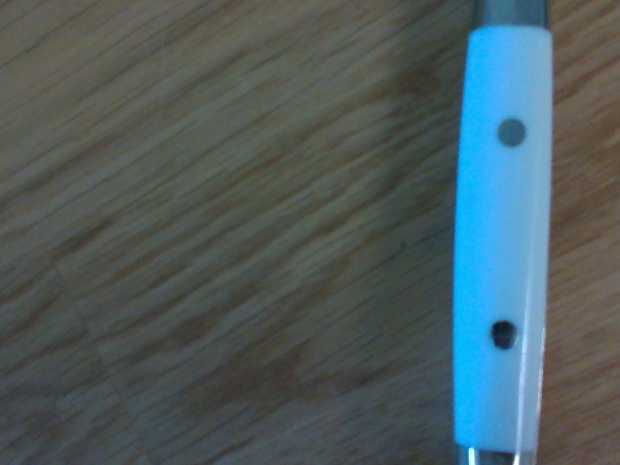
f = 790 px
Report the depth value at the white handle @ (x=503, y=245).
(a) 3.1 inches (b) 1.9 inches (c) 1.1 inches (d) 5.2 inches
d
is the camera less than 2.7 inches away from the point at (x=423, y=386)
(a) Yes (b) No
b
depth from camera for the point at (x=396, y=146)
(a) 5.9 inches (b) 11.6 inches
a
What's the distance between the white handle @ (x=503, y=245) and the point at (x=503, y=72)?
1.2 inches
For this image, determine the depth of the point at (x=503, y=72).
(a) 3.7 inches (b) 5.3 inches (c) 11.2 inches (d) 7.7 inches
b
